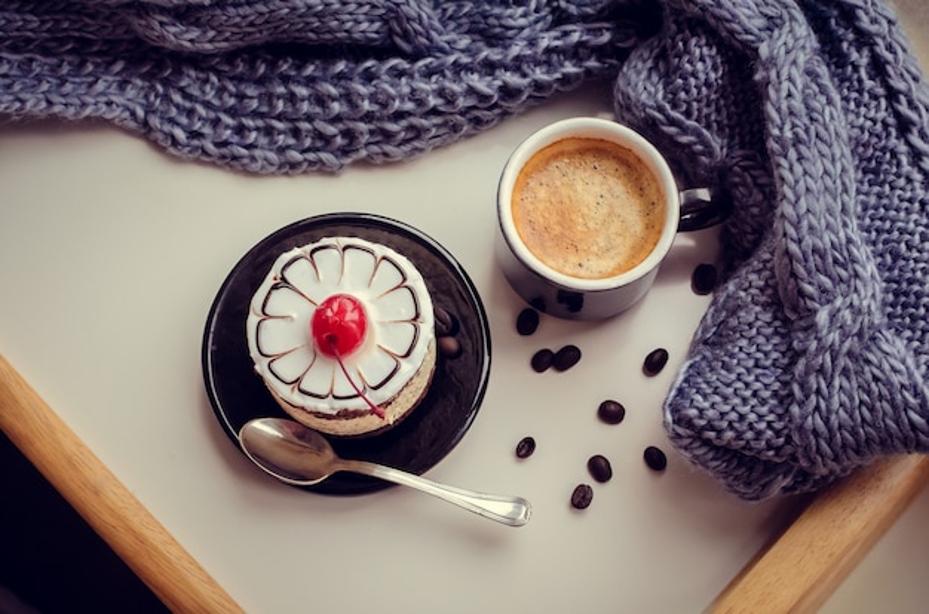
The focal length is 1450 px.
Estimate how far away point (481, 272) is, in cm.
64.7
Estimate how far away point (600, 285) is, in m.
0.590
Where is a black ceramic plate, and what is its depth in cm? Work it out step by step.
Position in the image: (445, 383)
Edge pixels: (211, 312), (484, 383)
Span in the image = sqrt((484 - 211)**2 + (383 - 312)**2) = 282 px
Physical span ~ 12.2 cm
Distance from the camera = focal length * physical span / span in the image = 1450 * 12.2 / 282 = 62.7 cm
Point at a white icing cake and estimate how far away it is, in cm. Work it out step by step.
Position in the image: (362, 364)
Edge pixels: (261, 377), (422, 279)
Span in the image = sqrt((422 - 261)**2 + (377 - 279)**2) = 188 px
Physical span ~ 7.6 cm
Distance from the camera = focal length * physical span / span in the image = 1450 * 7.6 / 188 = 58.6 cm
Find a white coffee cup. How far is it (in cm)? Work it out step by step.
Position in the image: (549, 269)
Edge pixels: (511, 284), (665, 162)
Span in the image = sqrt((665 - 511)**2 + (284 - 162)**2) = 196 px
Physical span ~ 8.3 cm
Distance from the camera = focal length * physical span / span in the image = 1450 * 8.3 / 196 = 61.4 cm
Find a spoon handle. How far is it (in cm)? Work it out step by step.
Position in the image: (450, 494)
Edge pixels: (340, 461), (529, 516)
Span in the image = sqrt((529 - 340)**2 + (516 - 461)**2) = 197 px
Physical span ~ 8.2 cm
Distance from the camera = focal length * physical span / span in the image = 1450 * 8.2 / 197 = 60.4 cm
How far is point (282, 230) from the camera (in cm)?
63.2
